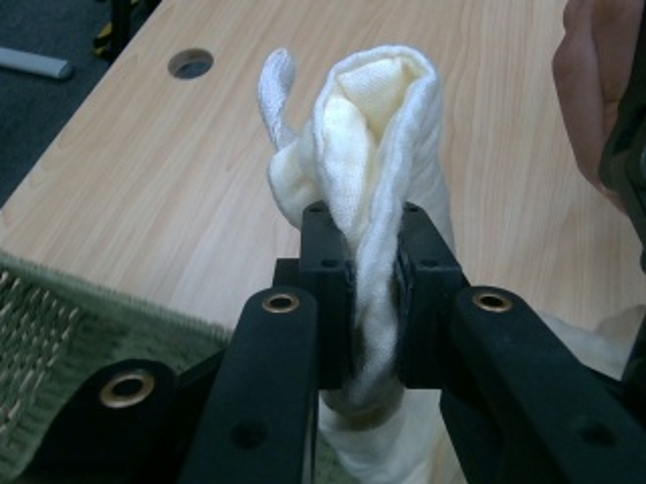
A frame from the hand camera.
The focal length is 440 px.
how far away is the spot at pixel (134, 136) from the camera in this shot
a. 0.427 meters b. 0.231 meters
a. 0.427 meters
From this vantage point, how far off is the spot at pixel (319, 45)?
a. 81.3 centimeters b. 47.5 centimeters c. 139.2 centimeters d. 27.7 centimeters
b. 47.5 centimeters
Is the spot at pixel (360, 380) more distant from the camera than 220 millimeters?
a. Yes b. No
b. No
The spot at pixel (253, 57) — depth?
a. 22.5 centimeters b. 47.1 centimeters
b. 47.1 centimeters
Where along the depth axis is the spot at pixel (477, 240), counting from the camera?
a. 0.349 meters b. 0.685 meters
a. 0.349 meters
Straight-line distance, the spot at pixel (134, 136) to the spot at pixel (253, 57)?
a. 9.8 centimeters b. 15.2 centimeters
b. 15.2 centimeters
